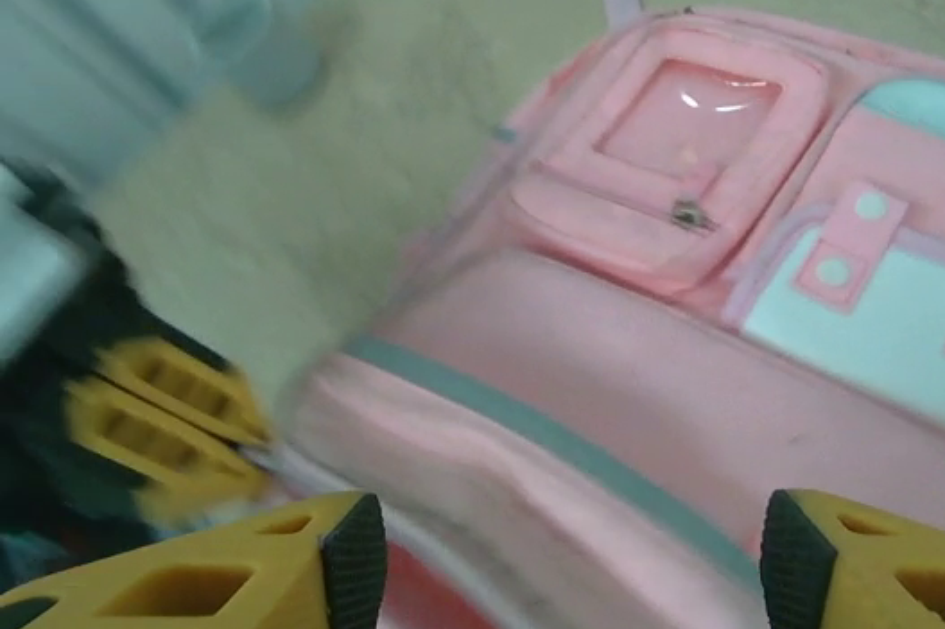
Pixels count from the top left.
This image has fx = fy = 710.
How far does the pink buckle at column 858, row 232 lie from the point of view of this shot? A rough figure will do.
0.28 m
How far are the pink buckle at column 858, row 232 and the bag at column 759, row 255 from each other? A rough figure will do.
0.04 m
